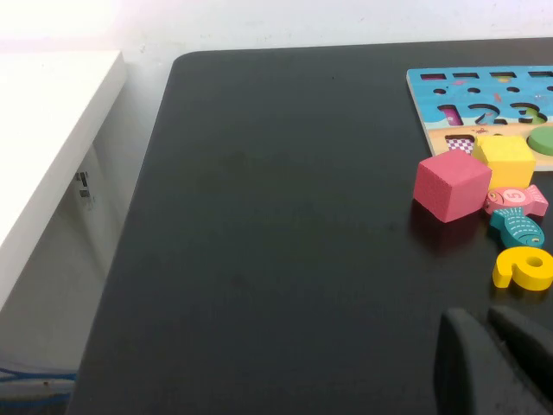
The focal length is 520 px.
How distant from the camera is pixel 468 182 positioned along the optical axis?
0.380m

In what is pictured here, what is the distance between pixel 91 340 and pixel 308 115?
0.306 meters

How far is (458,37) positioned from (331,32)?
16.0cm

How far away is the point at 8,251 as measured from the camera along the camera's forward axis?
0.367 m

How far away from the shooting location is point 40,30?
634 millimetres

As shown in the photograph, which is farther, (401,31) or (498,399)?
(401,31)

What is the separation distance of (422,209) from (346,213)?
5.9cm

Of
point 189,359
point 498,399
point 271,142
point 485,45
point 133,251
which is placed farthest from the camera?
point 485,45

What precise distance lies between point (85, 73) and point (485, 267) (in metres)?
0.452

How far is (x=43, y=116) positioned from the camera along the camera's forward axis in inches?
19.69

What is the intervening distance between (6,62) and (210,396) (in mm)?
500

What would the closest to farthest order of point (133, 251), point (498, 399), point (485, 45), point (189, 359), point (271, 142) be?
point (498, 399) → point (189, 359) → point (133, 251) → point (271, 142) → point (485, 45)

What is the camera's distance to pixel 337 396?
0.283 meters

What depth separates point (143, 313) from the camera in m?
0.329

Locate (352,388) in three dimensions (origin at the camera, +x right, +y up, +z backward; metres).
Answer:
(0.040, -0.096, -0.286)

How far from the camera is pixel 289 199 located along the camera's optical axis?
16.49 inches

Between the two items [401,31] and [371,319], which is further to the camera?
[401,31]

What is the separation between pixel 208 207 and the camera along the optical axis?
0.413 m

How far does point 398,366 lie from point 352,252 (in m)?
0.095

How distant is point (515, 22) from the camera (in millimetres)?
654

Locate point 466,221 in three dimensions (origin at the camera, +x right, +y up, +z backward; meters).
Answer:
(0.140, -0.007, -0.394)

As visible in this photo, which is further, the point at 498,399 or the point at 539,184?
the point at 539,184

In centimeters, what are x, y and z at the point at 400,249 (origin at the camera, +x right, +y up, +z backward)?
(8.6, -2.6, -37.2)
